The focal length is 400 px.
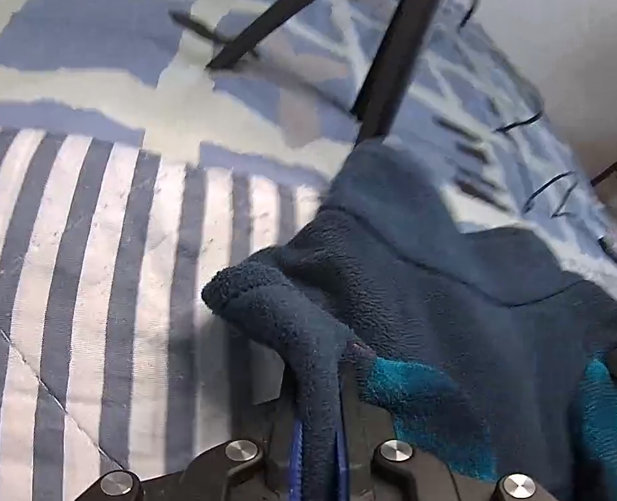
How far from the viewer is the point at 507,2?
107.8cm

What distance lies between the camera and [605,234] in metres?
0.49

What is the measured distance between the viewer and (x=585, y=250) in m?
0.40

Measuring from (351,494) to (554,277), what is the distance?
206 mm

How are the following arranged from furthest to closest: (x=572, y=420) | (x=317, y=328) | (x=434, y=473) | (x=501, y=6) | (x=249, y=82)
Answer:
(x=501, y=6) > (x=249, y=82) > (x=572, y=420) > (x=317, y=328) > (x=434, y=473)

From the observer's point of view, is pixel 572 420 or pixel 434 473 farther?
pixel 572 420

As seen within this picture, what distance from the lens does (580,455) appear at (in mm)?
150

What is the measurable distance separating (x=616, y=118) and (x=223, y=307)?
2115 millimetres

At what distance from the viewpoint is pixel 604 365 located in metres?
0.18

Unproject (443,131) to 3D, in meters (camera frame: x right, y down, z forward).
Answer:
(0.127, -0.114, 0.354)

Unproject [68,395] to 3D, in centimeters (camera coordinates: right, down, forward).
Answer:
(-8.2, 4.8, 11.2)

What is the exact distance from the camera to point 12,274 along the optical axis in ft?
0.39

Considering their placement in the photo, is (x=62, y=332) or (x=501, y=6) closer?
(x=62, y=332)

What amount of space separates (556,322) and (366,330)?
0.13 m

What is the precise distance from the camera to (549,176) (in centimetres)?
47.2

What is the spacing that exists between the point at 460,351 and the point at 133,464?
133mm

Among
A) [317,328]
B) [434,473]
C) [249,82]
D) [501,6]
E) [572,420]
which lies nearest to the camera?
[434,473]

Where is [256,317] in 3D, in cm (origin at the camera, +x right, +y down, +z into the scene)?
(-1.4, 1.7, 10.4)

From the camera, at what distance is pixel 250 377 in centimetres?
14.7

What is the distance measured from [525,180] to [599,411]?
0.32 m

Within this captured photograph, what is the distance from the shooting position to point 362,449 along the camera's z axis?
0.248ft

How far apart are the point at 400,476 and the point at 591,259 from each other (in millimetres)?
463
